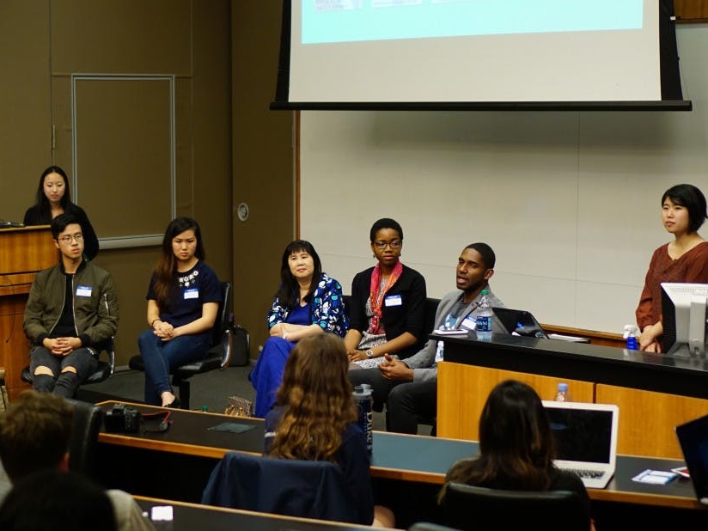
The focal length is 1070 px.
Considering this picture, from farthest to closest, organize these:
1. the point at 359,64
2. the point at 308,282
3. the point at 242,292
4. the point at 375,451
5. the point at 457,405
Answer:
the point at 242,292, the point at 359,64, the point at 308,282, the point at 457,405, the point at 375,451

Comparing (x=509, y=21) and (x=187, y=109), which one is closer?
(x=509, y=21)

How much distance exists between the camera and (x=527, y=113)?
21.6 feet

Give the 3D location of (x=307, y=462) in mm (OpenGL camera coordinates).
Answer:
(-141, -594, -3219)

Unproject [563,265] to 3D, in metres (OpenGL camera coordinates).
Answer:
(1.27, 0.00, -6.45)

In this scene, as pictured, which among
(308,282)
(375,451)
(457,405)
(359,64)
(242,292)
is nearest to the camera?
(375,451)

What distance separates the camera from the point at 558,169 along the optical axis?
6.43 m

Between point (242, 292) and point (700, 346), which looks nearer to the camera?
point (700, 346)

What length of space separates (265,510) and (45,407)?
97cm

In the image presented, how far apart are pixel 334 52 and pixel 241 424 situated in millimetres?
3554

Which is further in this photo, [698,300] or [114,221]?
[114,221]

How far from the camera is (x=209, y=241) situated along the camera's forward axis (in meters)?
8.45

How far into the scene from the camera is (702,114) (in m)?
5.81

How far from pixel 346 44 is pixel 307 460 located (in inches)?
171

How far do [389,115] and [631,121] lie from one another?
6.05ft

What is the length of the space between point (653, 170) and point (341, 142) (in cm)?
244

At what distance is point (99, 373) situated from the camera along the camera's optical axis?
619 centimetres

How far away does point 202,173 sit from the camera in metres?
8.37

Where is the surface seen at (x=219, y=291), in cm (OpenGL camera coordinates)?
(-79, -15, -627)

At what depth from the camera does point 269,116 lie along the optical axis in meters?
8.17

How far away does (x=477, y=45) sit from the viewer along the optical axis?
644cm

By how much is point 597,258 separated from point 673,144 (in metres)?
0.80

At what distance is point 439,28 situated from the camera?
6610mm
